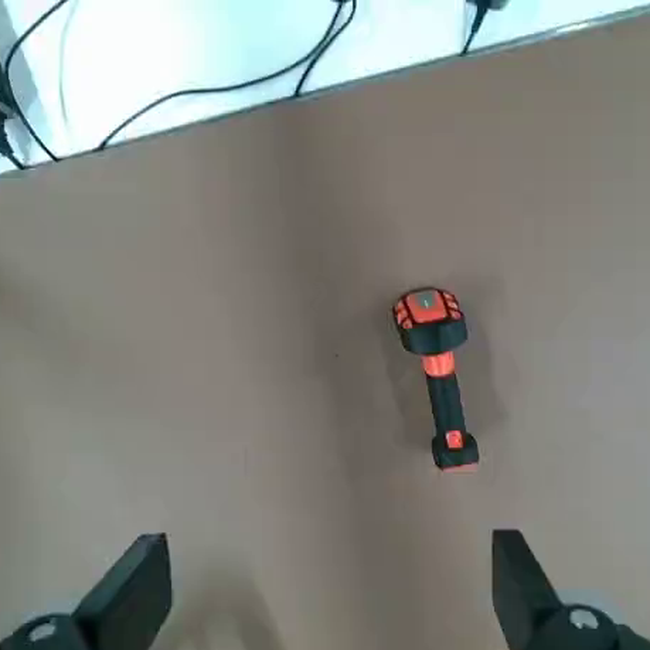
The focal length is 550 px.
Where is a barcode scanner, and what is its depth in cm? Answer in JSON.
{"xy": [448, 398], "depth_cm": 56.8}
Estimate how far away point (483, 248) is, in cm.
62.4
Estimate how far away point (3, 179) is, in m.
0.64
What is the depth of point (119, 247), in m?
0.64
